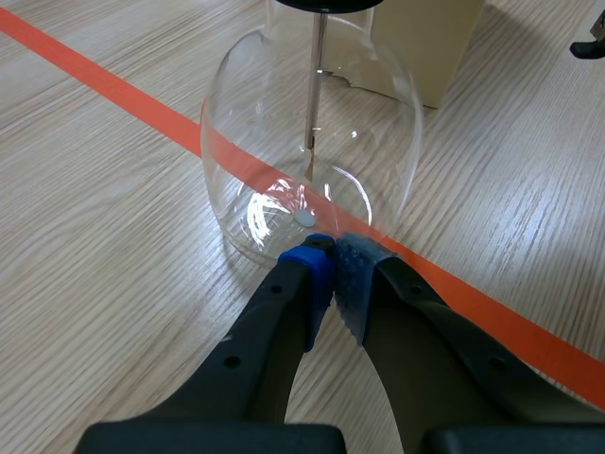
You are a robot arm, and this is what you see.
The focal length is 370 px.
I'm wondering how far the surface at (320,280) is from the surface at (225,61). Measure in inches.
9.0
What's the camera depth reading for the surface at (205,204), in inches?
8.1
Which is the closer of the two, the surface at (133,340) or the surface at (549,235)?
surface at (133,340)
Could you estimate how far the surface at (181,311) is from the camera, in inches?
6.8
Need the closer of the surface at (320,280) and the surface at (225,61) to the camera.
surface at (320,280)
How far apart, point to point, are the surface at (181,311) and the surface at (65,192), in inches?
4.1
